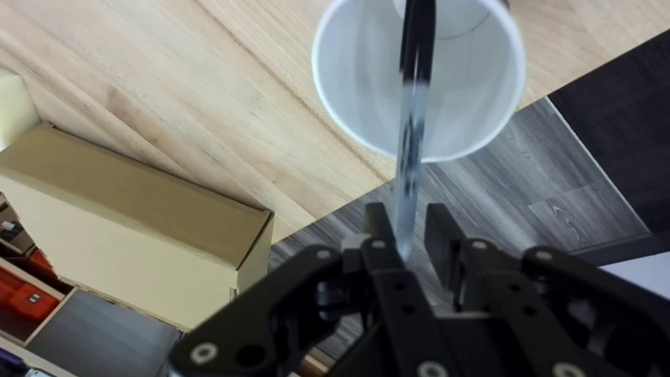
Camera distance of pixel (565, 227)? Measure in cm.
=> 144.1 cm.
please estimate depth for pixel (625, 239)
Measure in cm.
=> 138.9 cm.
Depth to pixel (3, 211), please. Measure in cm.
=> 219.4 cm.
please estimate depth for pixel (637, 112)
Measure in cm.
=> 107.3 cm.
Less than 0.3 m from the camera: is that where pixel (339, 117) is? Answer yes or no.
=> Yes.
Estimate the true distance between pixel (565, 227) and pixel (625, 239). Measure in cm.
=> 19.9 cm.
